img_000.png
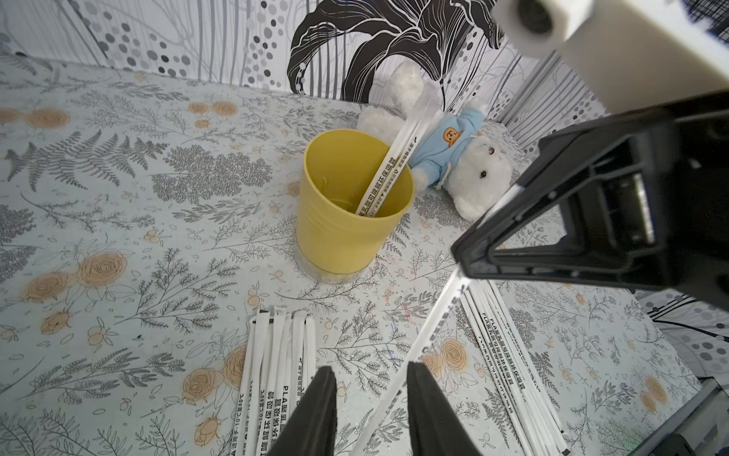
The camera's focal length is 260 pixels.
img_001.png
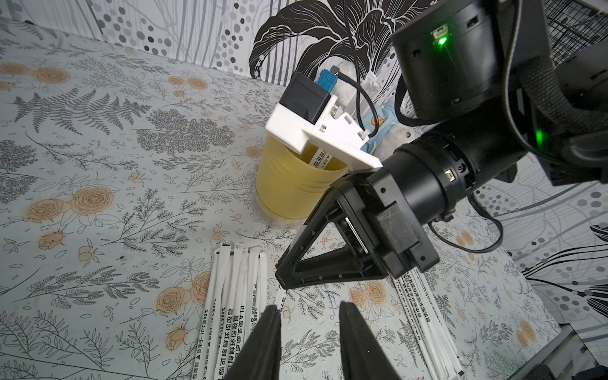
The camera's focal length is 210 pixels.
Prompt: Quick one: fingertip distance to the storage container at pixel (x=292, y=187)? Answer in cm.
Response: about 17.7 cm

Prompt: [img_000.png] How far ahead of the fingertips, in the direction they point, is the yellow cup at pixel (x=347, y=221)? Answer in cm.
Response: about 14.2 cm

